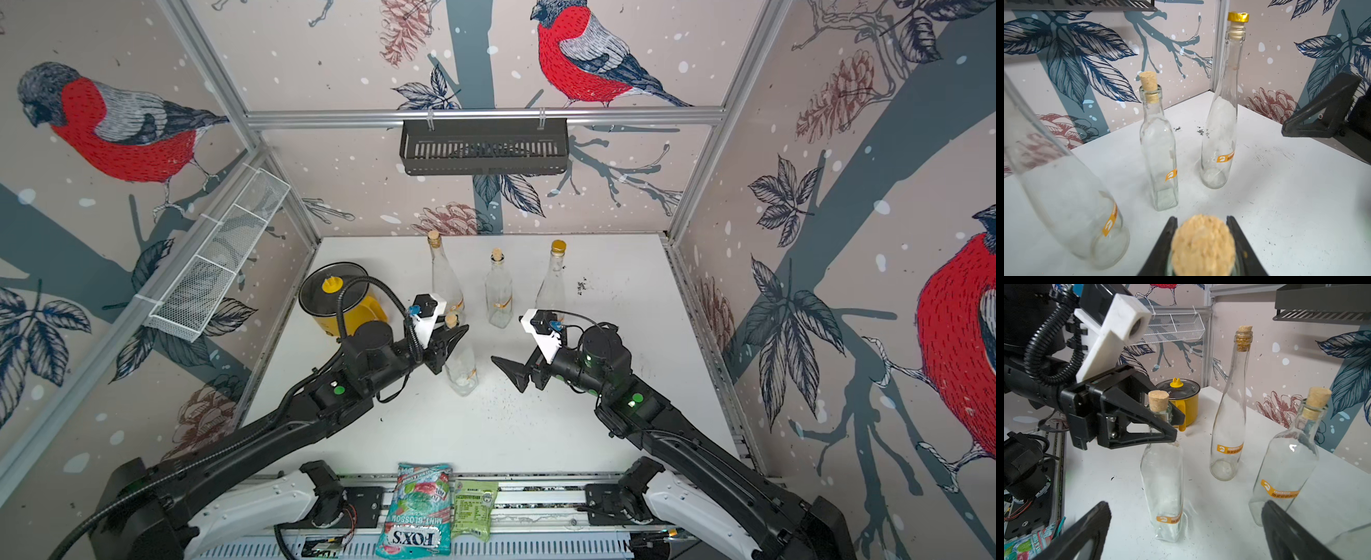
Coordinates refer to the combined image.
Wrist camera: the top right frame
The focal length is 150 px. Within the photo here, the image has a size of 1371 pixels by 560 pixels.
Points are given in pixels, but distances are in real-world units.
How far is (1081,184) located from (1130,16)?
499 millimetres

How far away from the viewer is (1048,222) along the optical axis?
0.605 ft

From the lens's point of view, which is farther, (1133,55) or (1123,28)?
(1133,55)

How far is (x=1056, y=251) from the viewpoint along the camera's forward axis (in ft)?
1.015

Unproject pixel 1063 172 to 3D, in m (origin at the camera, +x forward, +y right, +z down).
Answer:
(0.173, -0.127, 0.034)

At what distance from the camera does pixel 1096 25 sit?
1.454ft

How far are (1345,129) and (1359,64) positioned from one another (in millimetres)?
458

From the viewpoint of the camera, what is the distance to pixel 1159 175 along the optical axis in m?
0.276

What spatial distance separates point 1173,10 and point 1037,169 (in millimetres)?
613

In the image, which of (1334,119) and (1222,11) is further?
(1222,11)

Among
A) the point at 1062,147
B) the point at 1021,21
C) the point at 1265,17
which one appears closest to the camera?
the point at 1062,147

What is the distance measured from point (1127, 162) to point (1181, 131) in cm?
20.3

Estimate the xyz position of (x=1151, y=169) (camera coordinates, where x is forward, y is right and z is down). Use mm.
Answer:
(268, -58, 49)

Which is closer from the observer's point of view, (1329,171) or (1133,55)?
(1329,171)

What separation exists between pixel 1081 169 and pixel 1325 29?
679 mm

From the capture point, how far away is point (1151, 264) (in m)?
0.061

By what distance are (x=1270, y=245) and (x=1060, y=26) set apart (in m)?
0.665

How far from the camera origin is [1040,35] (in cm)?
38.8

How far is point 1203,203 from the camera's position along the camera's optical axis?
36.7cm

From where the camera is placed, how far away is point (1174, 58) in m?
0.649

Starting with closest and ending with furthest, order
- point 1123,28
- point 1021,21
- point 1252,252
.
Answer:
point 1252,252 → point 1021,21 → point 1123,28

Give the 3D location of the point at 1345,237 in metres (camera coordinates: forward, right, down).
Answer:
(0.301, 0.335, 0.197)

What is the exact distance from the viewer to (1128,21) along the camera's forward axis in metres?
0.487
